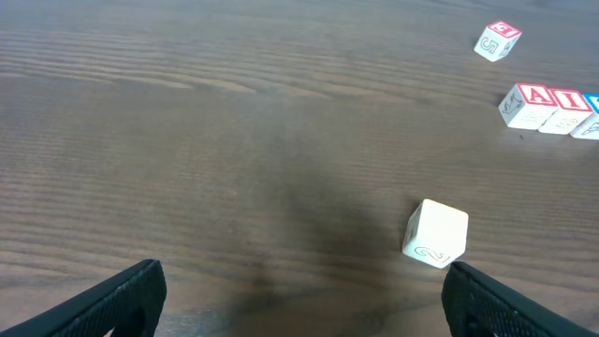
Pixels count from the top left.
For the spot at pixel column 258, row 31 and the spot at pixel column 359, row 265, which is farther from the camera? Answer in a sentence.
Of the spot at pixel column 258, row 31 and the spot at pixel column 359, row 265, the more distant from the viewpoint is the spot at pixel column 258, row 31.
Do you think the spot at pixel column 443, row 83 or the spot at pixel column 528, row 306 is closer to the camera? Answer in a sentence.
Weighing the spot at pixel column 443, row 83 against the spot at pixel column 528, row 306 for camera distance, the nearer is the spot at pixel column 528, row 306.
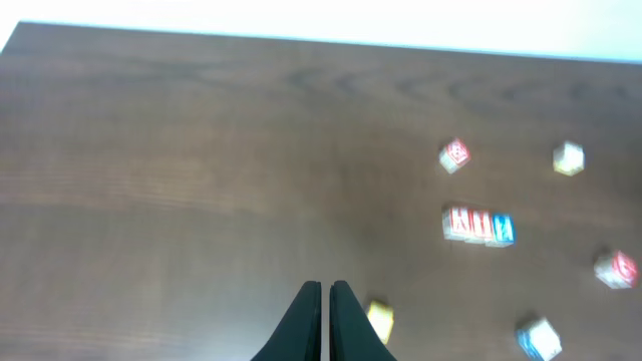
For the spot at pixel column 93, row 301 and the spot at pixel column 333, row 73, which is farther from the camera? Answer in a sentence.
Of the spot at pixel column 93, row 301 and the spot at pixel column 333, row 73, the more distant from the viewpoint is the spot at pixel column 333, row 73.
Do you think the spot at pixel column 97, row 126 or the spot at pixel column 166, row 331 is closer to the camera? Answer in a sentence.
Weighing the spot at pixel column 97, row 126 against the spot at pixel column 166, row 331 for camera distance, the nearer is the spot at pixel column 166, row 331.
